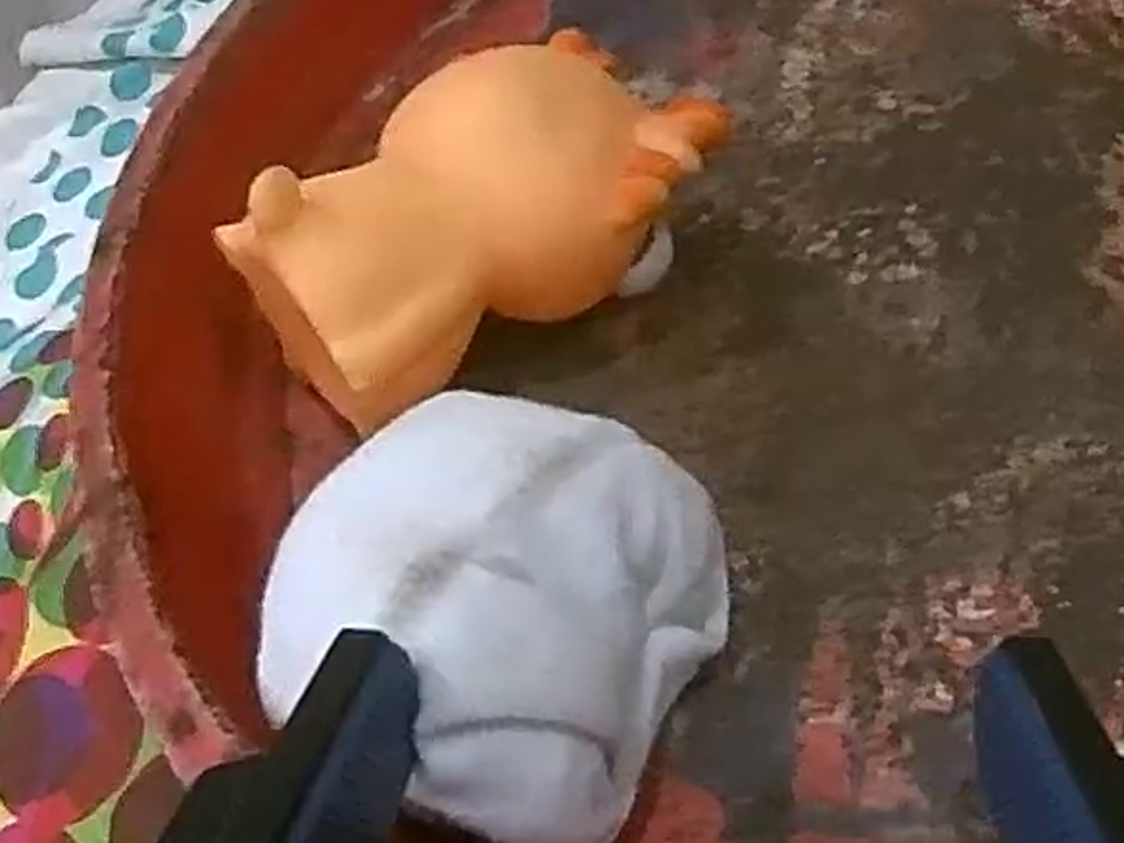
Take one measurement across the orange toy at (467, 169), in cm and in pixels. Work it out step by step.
Real span: about 4.6 cm
Opposite edges: (418, 85), (554, 319)
Span in the image = sqrt((554 - 418)^2 + (319 - 85)^2) = 271 px
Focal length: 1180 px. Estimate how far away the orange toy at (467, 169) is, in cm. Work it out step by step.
Depth = focal length * real span / span in the image = 1180 * 4.6 / 271 = 20.0 cm
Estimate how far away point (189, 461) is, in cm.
18.2
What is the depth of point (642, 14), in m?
0.27
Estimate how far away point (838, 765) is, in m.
0.15
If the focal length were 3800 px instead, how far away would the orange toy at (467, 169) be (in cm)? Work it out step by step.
Depth = focal length * real span / span in the image = 3800 * 4.6 / 271 = 64.5 cm
